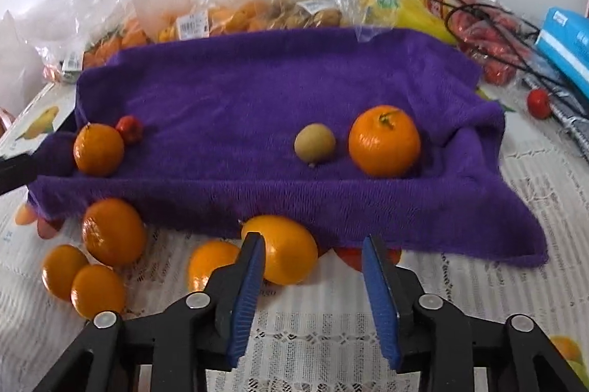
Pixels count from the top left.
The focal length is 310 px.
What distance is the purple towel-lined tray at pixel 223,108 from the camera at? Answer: roughly 10.2 inches
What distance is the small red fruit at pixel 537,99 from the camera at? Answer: roughly 8.9 inches
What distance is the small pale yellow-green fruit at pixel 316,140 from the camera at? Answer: roughly 7.7 inches
